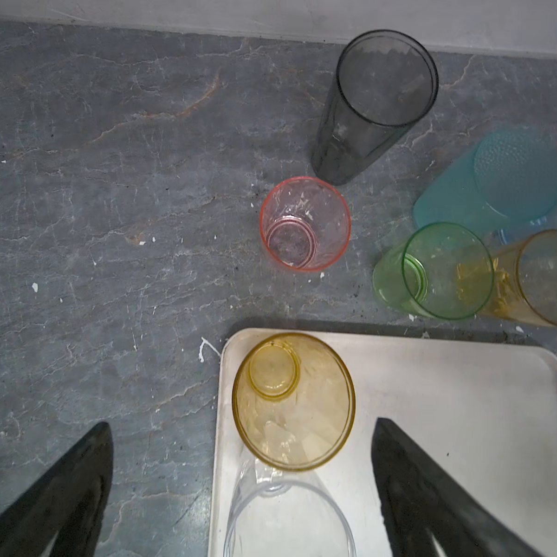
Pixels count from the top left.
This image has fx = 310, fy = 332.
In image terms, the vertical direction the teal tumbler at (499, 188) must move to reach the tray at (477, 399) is down.
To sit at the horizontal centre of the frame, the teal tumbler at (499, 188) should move left.
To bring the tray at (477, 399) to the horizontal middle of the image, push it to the left.
